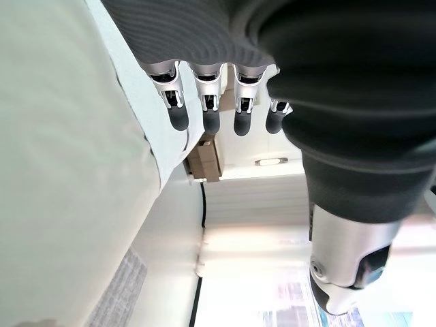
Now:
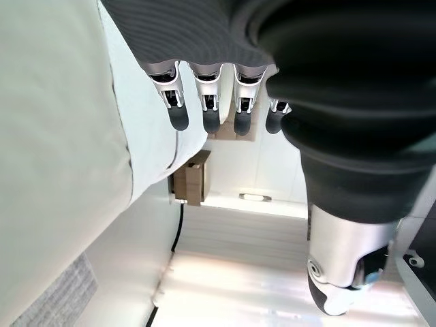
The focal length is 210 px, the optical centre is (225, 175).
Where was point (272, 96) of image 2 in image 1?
on the gripper
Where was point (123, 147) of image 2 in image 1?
[142, 137]
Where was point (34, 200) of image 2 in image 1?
[84, 202]
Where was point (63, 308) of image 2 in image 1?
[123, 293]
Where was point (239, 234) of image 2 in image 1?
[262, 199]
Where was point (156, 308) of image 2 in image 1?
[200, 278]
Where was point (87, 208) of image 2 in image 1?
[127, 200]
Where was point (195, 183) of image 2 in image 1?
[210, 160]
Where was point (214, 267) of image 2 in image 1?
[244, 234]
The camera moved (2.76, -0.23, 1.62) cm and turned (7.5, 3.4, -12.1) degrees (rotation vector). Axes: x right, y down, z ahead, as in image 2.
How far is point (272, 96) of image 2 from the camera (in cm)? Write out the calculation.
In image 1: it moves with the camera, so can't triangulate
Estimated depth: about 6.4 cm
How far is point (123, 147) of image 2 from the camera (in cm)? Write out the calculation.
In image 1: (142, 137)
Lens distortion: small
Corrected for the turn = (142, 137) rotated by (-7.5, -3.4, 12.1) degrees = (136, 146)
Disparity in x = 136 - 123 = 13 px
Pixels from centre = 136 - 225 = -89 px
Depth = (focal length * move right - pixels from centre * move ahead) / disparity = (210 * 2.76 - (-89) * 1.62) / 13 = (579.6 - (-144.18)) / 13 = 723.78 / 13 = 55.7 cm
